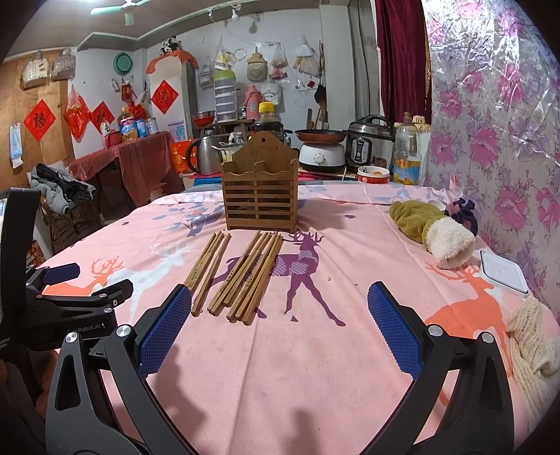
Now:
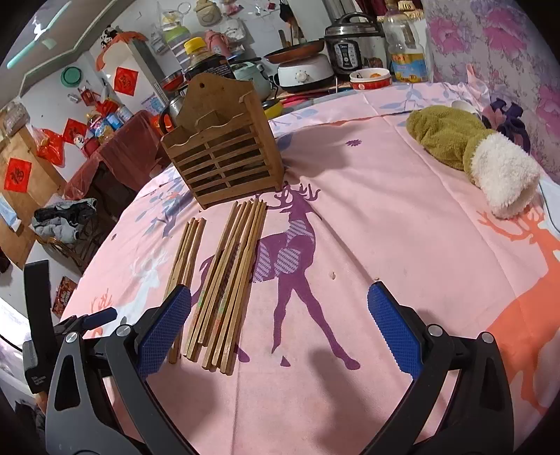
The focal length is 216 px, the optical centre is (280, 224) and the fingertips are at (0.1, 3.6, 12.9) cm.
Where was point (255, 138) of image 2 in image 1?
[291, 190]
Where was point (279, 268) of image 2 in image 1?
[292, 271]
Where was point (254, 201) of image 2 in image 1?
[274, 234]
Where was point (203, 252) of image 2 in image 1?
[229, 254]
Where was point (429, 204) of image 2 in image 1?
[394, 256]
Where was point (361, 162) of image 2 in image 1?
[353, 229]
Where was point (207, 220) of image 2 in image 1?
[233, 236]
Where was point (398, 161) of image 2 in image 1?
[379, 232]
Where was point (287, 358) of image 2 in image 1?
[296, 317]
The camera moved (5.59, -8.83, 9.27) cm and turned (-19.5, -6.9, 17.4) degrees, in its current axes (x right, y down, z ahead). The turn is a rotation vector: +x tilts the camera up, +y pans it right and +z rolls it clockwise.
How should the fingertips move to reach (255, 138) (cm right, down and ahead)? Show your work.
Same point in image 1: (291, 190)
Lens distortion: small
With the camera's turn undone = (291, 190) rotated by (19.5, 6.9, -17.4) degrees = (296, 101)
Parallax in x = 296 - 255 = 41 px
Pixels from centre = 296 - 280 = 16 px
Depth = (focal length * move right - pixels from centre * move ahead) / parallax = (216 * 5.59 - 16 * 9.27) / 41 = (1207.44 - 148.32) / 41 = 1059.12 / 41 = 25.8 cm
Right of the camera: about -3.2 cm
Down from the camera: about -10.9 cm
From the fingertips = (right, down, depth) - fingertips = (-3.2, -10.9, 25.8) - (0.1, 3.6, 12.9) = (-3.3, -14.5, 12.9) cm
If I closed now, would that point be between the fingertips? no
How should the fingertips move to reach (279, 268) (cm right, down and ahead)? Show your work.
Same point in image 1: (292, 271)
Lens distortion: small
With the camera's turn undone = (292, 271) rotated by (19.5, 6.9, -17.4) degrees = (320, 188)
Parallax in y = 188 - 268 = -80 px
Pixels from centre = 188 - 224 = -36 px
Depth = (focal length * move down - pixels from centre * move ahead) / parallax = (216 * (-8.83) - (-36) * 9.27) / (-80) = (-1907.28 - (-333.72)) / (-80) = -1573.56 / (-80) = 19.7 cm
Right of the camera = (x - centre x) * depth / focal length = (279 - 280) * 19.7 / 216 = -0.1 cm
Down from the camera = (y - centre y) * depth / focal length = (268 - 224) * 19.7 / 216 = 4.0 cm
From the fingertips = (right, down, depth) - fingertips = (-0.1, 4.0, 19.7) - (0.1, 3.6, 12.9) = (-0.2, 0.4, 6.8) cm
If I closed now, would that point be between the fingertips? no
